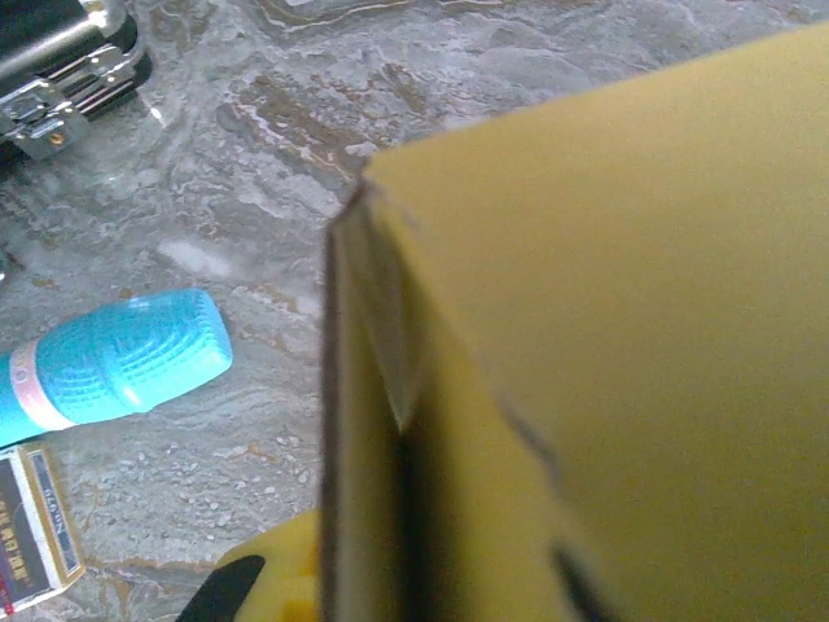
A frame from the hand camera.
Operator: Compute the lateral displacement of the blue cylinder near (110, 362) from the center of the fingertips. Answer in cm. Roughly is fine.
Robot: I'd say 12cm left.
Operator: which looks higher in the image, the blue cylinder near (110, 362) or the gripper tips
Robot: The blue cylinder near (110, 362) is higher in the image.
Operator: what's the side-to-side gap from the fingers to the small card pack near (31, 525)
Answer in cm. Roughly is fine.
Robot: Something like 15cm left.
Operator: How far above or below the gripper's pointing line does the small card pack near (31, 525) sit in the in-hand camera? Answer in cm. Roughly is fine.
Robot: Move 9cm down.
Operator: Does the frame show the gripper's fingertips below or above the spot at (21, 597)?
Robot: In the frame, the gripper's fingertips are above the spot at (21, 597).
